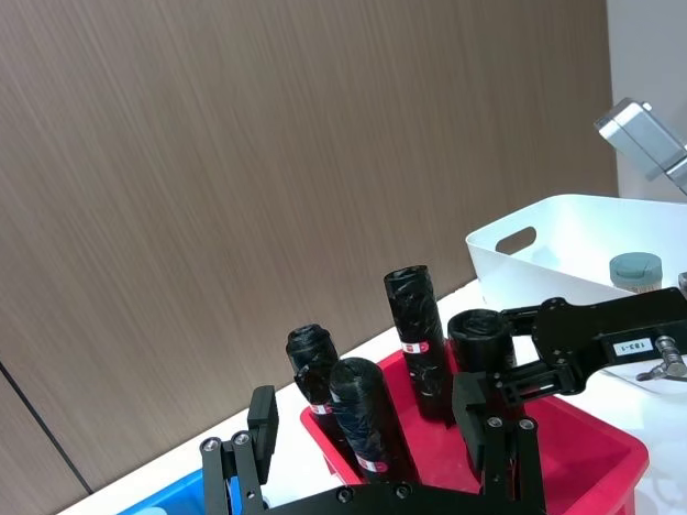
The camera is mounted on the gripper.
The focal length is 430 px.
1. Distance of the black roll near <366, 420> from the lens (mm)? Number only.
303
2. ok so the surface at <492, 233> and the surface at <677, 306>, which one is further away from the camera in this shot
surface at <492, 233>
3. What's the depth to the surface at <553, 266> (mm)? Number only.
663
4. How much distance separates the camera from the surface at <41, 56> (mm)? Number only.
423
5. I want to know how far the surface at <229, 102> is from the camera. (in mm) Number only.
508
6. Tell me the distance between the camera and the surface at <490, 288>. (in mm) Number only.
583
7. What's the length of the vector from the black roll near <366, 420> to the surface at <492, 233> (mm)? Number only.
400
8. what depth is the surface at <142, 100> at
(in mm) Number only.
468
